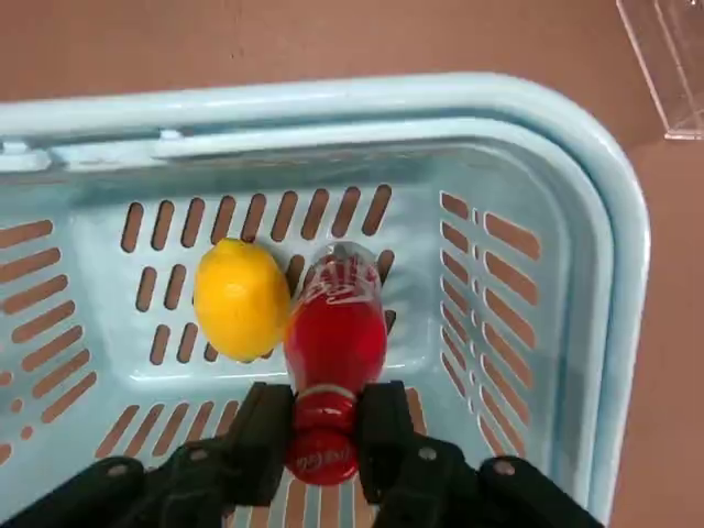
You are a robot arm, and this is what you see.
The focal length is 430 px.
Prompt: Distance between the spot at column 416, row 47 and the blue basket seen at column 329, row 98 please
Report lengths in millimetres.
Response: 190 millimetres

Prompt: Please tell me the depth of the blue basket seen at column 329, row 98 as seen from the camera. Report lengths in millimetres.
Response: 112 millimetres

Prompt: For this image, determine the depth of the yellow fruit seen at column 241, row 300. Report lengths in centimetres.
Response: 26.1 centimetres

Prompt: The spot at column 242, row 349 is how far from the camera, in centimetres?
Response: 27.6 centimetres

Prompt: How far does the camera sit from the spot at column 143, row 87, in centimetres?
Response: 27.6 centimetres

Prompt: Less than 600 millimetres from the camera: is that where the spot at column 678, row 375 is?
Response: Yes

